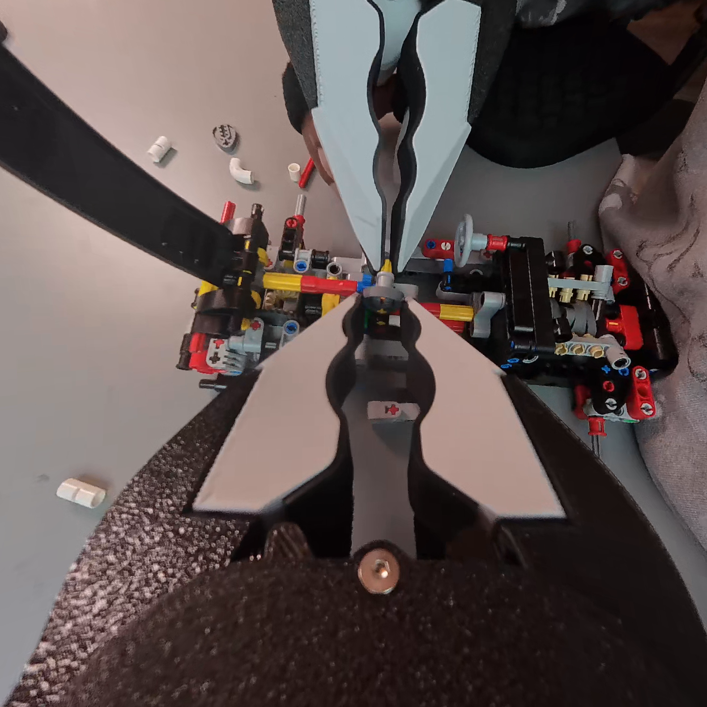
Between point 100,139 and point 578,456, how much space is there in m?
0.140

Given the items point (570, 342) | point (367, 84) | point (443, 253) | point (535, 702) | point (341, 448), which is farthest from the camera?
point (443, 253)

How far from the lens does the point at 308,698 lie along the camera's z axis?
43 millimetres

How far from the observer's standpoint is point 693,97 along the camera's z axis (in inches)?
14.67

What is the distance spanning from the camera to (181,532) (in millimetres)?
64

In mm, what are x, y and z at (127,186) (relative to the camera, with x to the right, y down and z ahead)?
(-64, -49, 109)

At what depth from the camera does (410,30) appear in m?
0.133

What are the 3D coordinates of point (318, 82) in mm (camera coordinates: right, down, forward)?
(-12, -99, 128)

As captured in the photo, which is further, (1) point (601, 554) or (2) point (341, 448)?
(2) point (341, 448)

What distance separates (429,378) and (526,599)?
5.4 centimetres

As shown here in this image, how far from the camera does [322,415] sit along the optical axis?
84 mm

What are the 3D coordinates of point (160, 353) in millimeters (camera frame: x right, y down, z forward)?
(-98, -1, 197)

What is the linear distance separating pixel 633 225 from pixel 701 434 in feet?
0.356

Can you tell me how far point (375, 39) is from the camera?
126 millimetres

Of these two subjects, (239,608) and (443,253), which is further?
(443,253)

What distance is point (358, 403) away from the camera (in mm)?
184

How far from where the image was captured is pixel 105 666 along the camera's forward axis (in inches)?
1.85

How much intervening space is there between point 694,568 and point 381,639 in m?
0.190

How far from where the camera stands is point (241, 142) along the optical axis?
249 mm

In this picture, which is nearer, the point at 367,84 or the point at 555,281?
the point at 367,84

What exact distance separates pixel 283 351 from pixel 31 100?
0.262ft

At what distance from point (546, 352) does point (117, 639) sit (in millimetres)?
142

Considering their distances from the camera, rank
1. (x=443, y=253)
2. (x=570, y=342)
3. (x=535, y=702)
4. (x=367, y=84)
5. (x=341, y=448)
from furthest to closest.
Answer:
1. (x=443, y=253)
2. (x=570, y=342)
3. (x=367, y=84)
4. (x=341, y=448)
5. (x=535, y=702)
